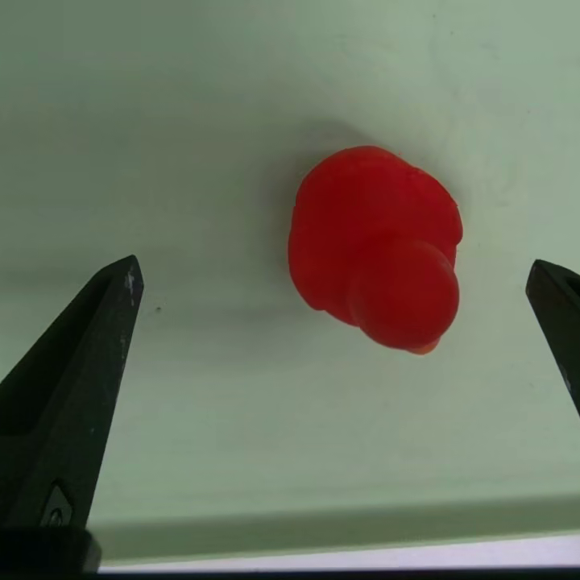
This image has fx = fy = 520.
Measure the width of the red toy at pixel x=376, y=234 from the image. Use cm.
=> 4.5 centimetres
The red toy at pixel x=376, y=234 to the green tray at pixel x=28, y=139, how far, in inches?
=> 3.7 inches
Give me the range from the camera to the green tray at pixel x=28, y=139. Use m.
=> 0.137 metres
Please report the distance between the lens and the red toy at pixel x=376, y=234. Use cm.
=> 12.5 centimetres
